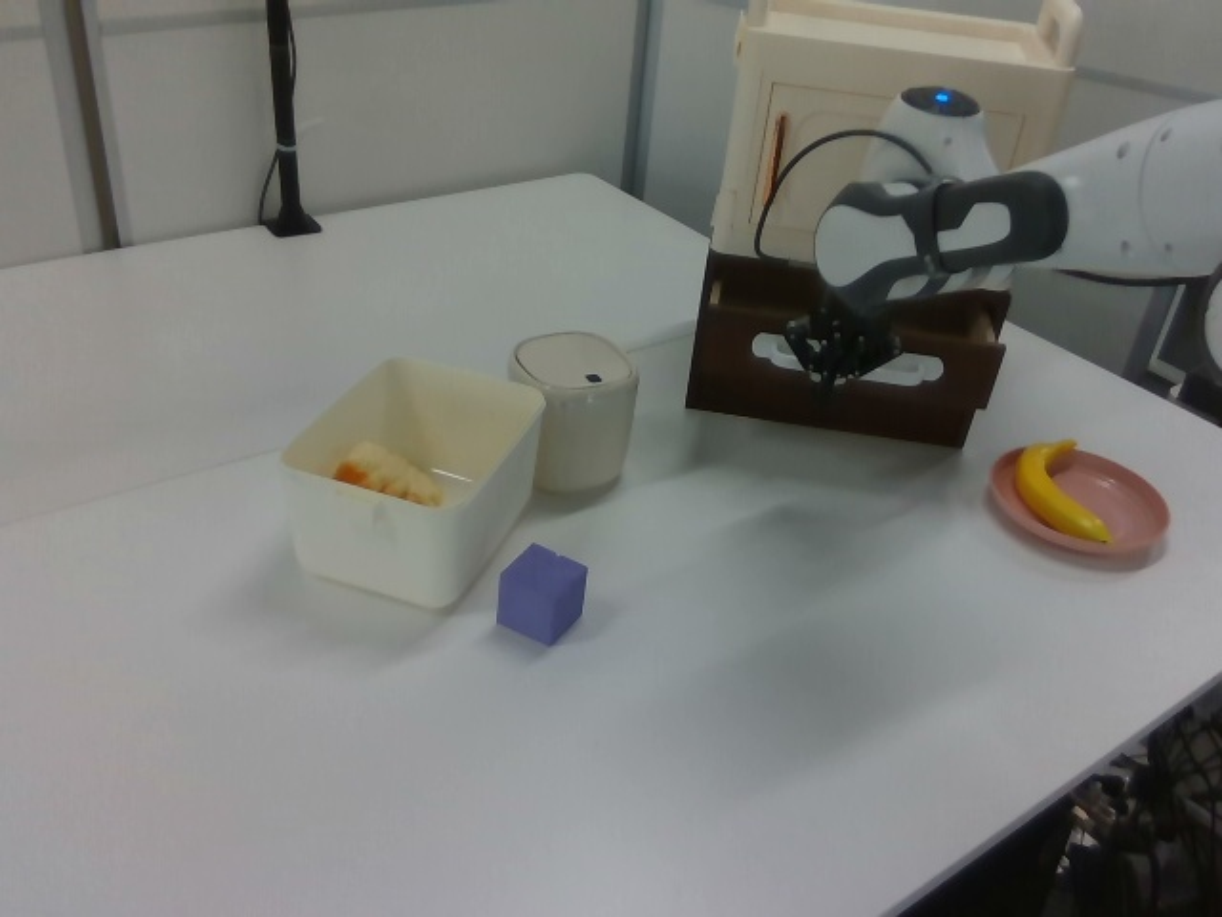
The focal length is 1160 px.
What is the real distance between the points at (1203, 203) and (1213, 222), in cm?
1.3
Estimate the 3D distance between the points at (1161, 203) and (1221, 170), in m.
0.043
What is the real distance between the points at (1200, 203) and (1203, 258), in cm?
4.1
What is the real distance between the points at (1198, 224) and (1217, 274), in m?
0.050
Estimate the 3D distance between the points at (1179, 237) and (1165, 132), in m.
0.068
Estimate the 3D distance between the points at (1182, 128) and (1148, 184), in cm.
3.7
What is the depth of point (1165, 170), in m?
0.718
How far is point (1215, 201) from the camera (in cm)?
69.0
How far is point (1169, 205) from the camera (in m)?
0.718
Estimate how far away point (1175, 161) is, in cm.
71.3
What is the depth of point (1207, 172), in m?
0.691
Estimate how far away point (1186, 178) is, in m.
0.704
